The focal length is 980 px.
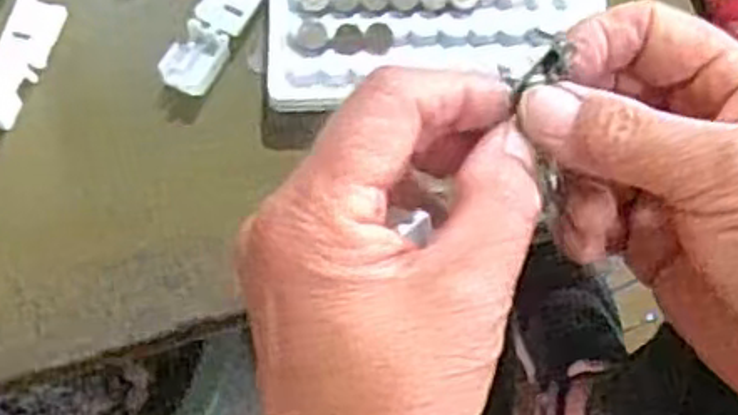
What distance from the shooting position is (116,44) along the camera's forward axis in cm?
39.2

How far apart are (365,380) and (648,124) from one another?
0.324ft

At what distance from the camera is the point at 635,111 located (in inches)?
10.11

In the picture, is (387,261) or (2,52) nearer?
(387,261)

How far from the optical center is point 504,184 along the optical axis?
9.82 inches

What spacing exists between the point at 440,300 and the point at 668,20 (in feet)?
0.354

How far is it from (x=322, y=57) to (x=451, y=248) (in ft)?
0.495

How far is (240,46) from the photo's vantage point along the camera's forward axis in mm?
387

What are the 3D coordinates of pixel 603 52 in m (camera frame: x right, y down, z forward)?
(0.067, -0.044, 0.275)

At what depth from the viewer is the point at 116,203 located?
37.4 cm

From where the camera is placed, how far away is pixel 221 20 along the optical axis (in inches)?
15.26

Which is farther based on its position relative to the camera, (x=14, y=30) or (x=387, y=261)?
(x=14, y=30)

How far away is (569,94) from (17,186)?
219 millimetres

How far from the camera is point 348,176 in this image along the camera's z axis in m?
0.240

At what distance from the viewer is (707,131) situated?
247mm

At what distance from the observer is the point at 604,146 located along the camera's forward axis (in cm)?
25.6

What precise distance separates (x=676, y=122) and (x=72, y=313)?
228 mm

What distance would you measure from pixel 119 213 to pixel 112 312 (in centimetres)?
3.7

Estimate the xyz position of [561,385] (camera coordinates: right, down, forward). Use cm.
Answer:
(15.2, 14.0, 76.3)

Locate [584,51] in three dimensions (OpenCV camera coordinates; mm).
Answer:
(60, -44, 269)
